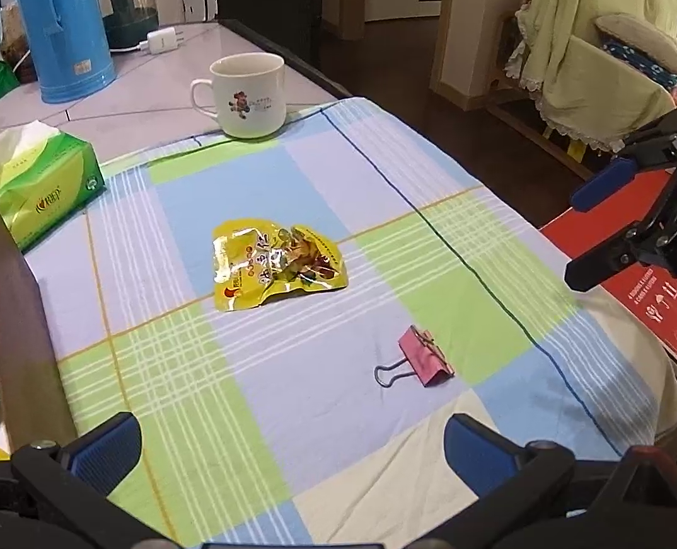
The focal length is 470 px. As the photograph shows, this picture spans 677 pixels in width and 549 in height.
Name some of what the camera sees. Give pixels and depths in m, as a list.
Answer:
- checked counter [202, 444]: 0.281 m
- yellow snack packet [277, 265]: 0.374 m

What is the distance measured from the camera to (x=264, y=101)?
1.602 feet

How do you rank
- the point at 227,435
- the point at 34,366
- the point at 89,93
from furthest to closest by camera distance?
the point at 89,93 > the point at 227,435 > the point at 34,366

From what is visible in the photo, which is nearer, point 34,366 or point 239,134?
point 34,366

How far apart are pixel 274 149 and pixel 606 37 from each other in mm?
2024

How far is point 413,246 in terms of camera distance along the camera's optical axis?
1.386ft

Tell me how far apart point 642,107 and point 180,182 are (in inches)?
71.49

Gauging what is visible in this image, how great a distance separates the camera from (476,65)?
6.803 feet

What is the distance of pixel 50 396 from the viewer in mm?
247

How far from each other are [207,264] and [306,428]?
17.0 cm

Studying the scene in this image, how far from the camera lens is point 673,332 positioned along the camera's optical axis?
49.2 cm

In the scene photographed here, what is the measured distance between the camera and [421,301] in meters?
0.38

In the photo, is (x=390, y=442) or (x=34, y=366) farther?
(x=390, y=442)

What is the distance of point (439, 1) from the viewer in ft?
10.88

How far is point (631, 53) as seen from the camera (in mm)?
1604

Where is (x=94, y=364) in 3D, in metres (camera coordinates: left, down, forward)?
(0.183, 0.066, 0.314)

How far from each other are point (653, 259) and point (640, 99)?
71.31 inches

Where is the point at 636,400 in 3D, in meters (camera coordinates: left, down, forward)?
(-0.250, 0.099, 0.322)
